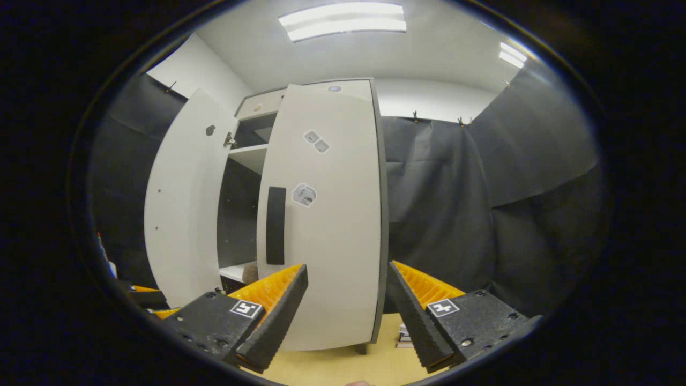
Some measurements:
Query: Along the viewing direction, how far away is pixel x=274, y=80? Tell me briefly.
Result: Its depth is about 59.6 inches.
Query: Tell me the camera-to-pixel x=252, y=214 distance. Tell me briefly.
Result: 25.5 inches, roughly.
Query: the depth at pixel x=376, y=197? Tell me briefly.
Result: I'd say 14.8 inches.
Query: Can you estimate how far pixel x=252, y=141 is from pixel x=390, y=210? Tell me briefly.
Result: Estimated: 29.0 inches.
